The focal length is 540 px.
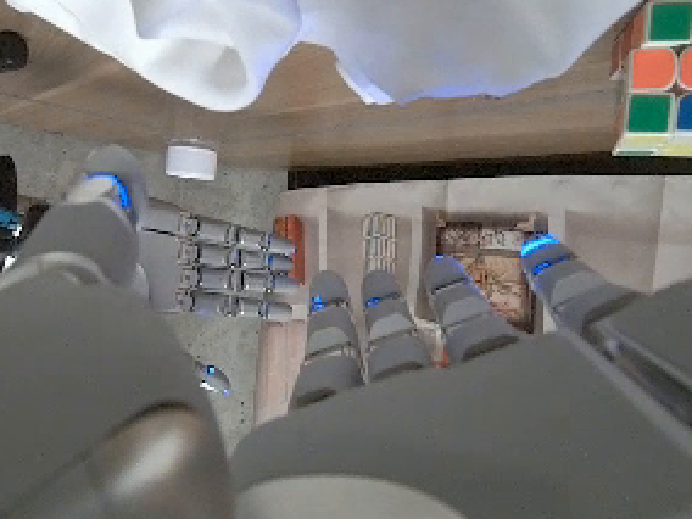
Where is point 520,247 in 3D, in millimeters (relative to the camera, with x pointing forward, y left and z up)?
(680, -198, 15)

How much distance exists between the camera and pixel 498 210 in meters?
0.694

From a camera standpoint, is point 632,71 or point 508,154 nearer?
point 632,71

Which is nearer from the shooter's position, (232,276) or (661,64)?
(661,64)

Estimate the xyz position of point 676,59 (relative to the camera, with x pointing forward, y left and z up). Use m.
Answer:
(0.261, -0.142, 0.082)

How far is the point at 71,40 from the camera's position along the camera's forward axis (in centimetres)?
34.7

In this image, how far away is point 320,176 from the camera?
973 millimetres

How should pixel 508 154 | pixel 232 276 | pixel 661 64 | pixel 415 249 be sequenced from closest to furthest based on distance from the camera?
pixel 661 64, pixel 232 276, pixel 508 154, pixel 415 249

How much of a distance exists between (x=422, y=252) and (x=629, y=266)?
0.821ft

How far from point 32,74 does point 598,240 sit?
58.2 cm

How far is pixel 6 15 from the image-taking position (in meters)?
0.307

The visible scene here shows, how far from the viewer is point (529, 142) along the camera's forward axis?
606 millimetres

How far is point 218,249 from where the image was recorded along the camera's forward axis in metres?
0.463

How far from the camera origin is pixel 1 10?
300 mm

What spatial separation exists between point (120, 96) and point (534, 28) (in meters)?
0.451

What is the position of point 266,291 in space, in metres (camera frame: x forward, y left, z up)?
(0.502, 0.077, -0.027)

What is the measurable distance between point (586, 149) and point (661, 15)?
380mm

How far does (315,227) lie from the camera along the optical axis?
36.03 inches

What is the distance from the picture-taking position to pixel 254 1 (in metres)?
0.138

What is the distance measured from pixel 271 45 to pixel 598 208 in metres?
0.540

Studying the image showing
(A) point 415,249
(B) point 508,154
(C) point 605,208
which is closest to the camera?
(C) point 605,208

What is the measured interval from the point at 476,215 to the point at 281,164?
0.355 meters
